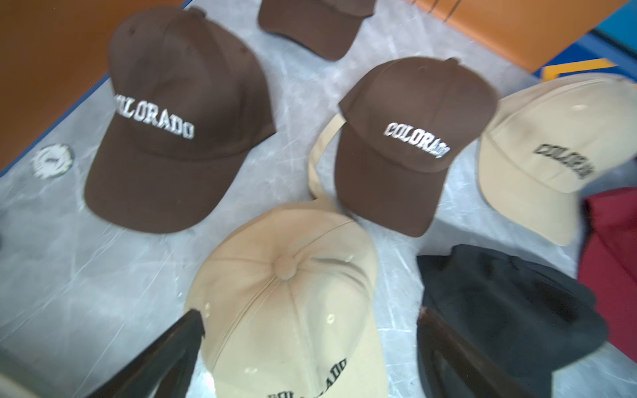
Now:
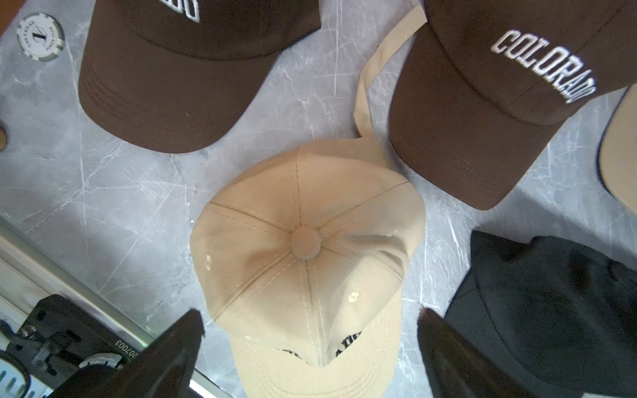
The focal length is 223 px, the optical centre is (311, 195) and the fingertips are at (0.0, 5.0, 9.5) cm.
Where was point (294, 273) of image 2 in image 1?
[280, 291]
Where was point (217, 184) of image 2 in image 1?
[203, 255]
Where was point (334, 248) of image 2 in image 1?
[306, 267]
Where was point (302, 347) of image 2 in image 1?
[295, 371]
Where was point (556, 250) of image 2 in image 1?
[468, 253]
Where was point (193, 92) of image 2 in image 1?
[185, 184]
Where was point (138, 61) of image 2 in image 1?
[142, 167]
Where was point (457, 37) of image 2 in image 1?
[365, 129]
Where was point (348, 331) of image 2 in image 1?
[334, 359]
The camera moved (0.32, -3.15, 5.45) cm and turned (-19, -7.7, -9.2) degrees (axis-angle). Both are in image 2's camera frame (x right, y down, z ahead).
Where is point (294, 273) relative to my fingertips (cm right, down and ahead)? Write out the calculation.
Match in image 1: (280, 291)
Lens distortion: small
Corrected for the turn = (280, 291) rotated by (19, 7.7, 9.2) degrees = (304, 208)
Disparity in y = 208 − 273 = -65 px
Pixels from centre = 208 − 195 = 13 px
Depth = (focal length × move down − pixels from centre × move ahead) / disparity = (223 × (-3.15) − 13 × 5.45) / (-65) = (-702.45 − 70.85) / (-65) = -773.3 / (-65) = 11.9 cm
Right of the camera ≈ -0.9 cm
Down from the camera ≈ 3.9 cm
Offset = (right, down, depth) − fingertips = (-0.9, 3.9, 11.9) − (0.0, 5.0, 9.5) = (-0.9, -1.1, 2.4) cm
Between the fingers? no
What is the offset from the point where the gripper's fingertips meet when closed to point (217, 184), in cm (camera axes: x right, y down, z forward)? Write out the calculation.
Match in image 1: (203, 255)
Lens distortion: small
Corrected for the turn = (203, 255) rotated by (19, 7.7, 9.2) degrees = (238, 164)
Disparity in x = 238 − 217 = 21 px
Pixels from centre = 238 − 311 = -73 px
Depth = (focal length × move right − pixels from centre × move ahead) / disparity = (223 × 0.32 − (-73) × 5.45) / 21 = (71.36 − (-397.85)) / 21 = 469.21 / 21 = 22.3 cm
Right of the camera = (x − centre x) × depth / focal length = (217 − 311) × 22.3 / 223 = -9.4 cm
Down from the camera = (y − centre y) × depth / focal length = (184 − 195) × 22.3 / 223 = -1.1 cm
Offset = (right, down, depth) − fingertips = (-9.4, -1.1, 22.3) − (0.0, 5.0, 9.5) = (-9.4, -6.1, 12.8) cm
Between the fingers? no
